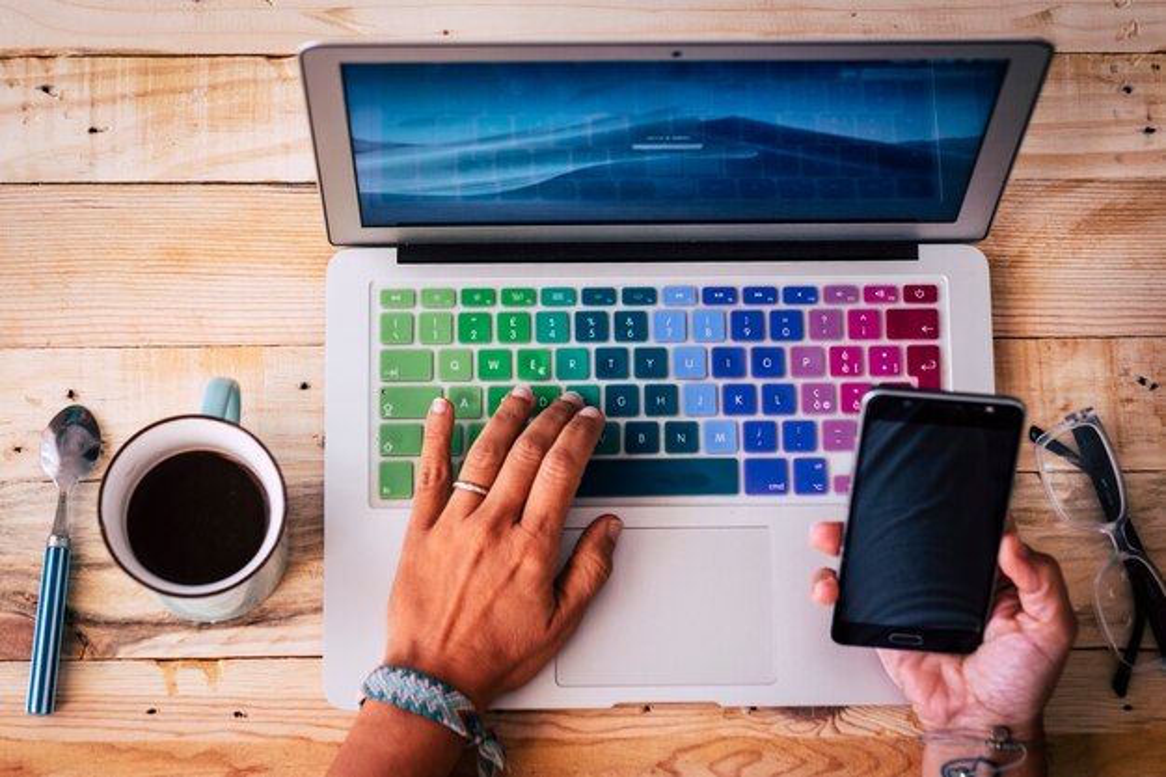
**Question:** Estimate depth: pixel (673, 451).
Options: 768 millimeters | 2125 millimeters | 1277 millimeters
**Answer:** 768 millimeters

**Question:** What is the distance between the camera and the colorful keyboard @ (658, 379)?
Options: 394 millimeters | 772 millimeters
**Answer:** 772 millimeters

**Question:** Let me know the depth of the coffee mug @ (198, 511).
Options: 472 millimeters | 736 millimeters | 303 millimeters
**Answer:** 736 millimeters

**Question:** What's the distance to the laptop @ (652, 315) from the camera position?
Options: 778 millimeters | 431 millimeters
**Answer:** 778 millimeters

**Question:** From the camera, how far is the metal spoon @ (54, 576)?
Options: 77 millimeters | 773 millimeters | 166 millimeters | 358 millimeters
**Answer:** 773 millimeters

**Question:** Give me the range from the camera to the smartphone @ (926, 518).
Options: 1425 millimeters | 726 millimeters | 2797 millimeters
**Answer:** 726 millimeters

**Question:** What's the distance from my viewpoint to pixel (796, 97)?
Options: 716 millimeters | 464 millimeters | 301 millimeters
**Answer:** 716 millimeters

